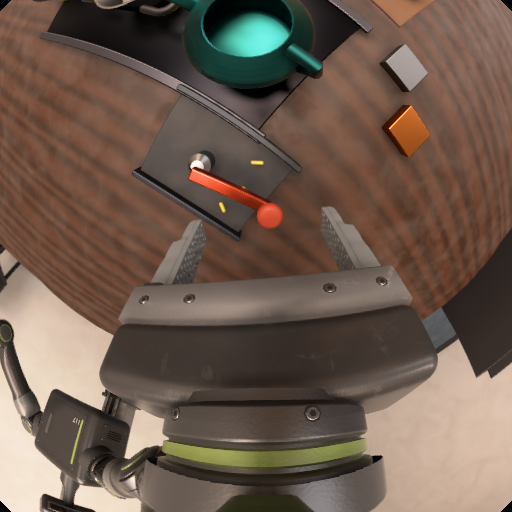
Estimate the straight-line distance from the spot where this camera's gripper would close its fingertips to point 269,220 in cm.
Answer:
3.2

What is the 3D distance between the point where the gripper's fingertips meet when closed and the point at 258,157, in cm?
10.9

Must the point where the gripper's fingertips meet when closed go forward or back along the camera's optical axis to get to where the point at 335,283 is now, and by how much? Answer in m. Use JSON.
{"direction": "back", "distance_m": 0.090}

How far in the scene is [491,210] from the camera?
236 mm

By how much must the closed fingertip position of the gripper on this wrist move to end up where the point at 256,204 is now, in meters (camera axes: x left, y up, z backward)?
(0.004, 0.024, -0.038)

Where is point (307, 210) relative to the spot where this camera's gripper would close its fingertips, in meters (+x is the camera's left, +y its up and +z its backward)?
(-0.064, 0.036, -0.113)

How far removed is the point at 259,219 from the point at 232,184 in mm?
42

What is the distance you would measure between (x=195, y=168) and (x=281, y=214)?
0.298 ft

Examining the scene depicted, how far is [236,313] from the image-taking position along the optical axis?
0.067 metres

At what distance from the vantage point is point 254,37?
13.8 centimetres

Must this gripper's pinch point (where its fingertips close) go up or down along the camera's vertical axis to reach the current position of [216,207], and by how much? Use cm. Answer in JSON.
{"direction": "up", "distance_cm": 3.8}

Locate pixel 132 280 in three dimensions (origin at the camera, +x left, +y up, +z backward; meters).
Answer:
(0.241, -0.048, -0.367)

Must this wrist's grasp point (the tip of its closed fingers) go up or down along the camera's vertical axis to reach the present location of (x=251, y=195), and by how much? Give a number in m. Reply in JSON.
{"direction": "up", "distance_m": 0.032}

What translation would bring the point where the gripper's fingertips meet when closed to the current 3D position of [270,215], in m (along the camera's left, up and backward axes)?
(-0.008, 0.012, -0.027)

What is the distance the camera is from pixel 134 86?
172 millimetres

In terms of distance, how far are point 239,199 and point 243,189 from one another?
0.010 m

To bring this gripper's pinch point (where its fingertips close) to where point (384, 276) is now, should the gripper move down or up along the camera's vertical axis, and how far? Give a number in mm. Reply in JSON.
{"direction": "down", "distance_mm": 33}

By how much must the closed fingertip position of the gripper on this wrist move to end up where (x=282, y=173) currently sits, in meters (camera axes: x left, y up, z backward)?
(-0.027, 0.072, -0.075)

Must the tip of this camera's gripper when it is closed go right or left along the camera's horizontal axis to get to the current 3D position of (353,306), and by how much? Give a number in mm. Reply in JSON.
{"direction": "right", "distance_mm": 27}

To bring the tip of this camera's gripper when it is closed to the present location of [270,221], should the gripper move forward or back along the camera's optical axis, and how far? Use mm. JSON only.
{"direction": "forward", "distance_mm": 30}
